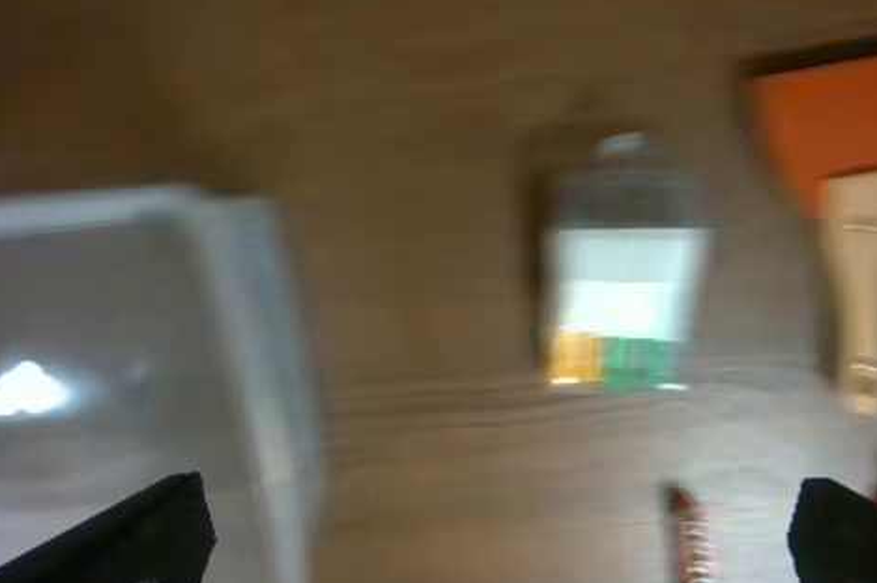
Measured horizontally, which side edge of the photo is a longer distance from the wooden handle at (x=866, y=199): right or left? left
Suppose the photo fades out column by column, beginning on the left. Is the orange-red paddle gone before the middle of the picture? no
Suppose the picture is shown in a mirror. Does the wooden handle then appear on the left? yes
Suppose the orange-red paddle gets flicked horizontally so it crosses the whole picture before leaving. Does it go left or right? left
